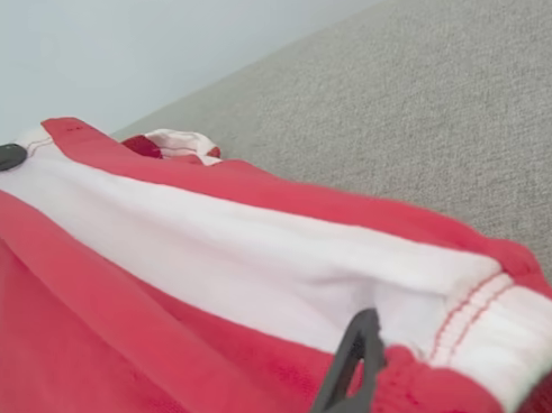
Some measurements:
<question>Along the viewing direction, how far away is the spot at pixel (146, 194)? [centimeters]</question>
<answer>21.9 centimeters</answer>
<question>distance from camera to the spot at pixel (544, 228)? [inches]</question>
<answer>6.0 inches</answer>
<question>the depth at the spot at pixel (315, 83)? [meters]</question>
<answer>0.302 meters</answer>
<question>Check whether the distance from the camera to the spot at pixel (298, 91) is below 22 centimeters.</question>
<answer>no</answer>
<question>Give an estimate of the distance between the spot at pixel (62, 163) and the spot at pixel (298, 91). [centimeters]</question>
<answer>11.9 centimeters</answer>
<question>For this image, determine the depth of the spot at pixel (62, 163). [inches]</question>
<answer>11.1 inches</answer>
